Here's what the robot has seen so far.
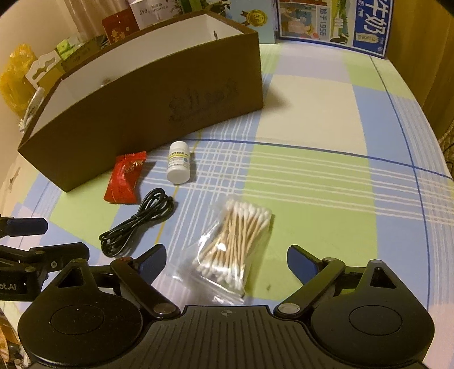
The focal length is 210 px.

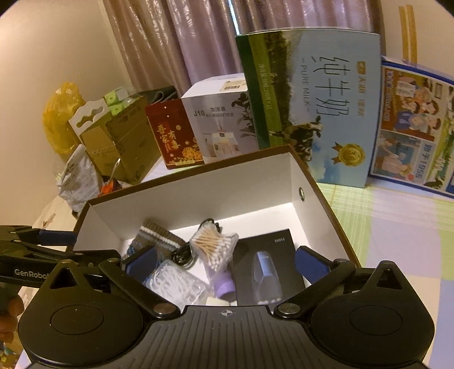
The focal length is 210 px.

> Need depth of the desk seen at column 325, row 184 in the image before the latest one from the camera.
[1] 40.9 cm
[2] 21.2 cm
2
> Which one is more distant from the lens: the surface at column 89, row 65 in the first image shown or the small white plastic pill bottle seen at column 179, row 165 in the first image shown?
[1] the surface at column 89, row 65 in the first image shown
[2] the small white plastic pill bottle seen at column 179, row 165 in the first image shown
1
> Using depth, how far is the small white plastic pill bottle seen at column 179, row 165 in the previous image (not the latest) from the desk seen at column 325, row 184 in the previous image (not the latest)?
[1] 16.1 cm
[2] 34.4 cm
1
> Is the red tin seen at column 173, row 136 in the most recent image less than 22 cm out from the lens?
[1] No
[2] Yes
1
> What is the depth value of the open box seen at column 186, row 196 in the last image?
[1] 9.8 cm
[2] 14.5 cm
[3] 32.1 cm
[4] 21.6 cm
3
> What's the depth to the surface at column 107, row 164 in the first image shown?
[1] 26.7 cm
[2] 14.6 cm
1
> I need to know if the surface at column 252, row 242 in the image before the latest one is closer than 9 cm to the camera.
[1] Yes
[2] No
2
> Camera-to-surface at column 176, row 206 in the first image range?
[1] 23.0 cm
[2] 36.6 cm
1
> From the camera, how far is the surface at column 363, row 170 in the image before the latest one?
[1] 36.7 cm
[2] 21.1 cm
2
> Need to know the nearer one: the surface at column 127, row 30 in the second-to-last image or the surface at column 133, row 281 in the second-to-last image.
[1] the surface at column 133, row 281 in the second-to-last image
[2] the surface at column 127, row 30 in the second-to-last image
1
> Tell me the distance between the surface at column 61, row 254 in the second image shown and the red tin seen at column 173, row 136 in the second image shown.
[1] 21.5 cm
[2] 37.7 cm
2
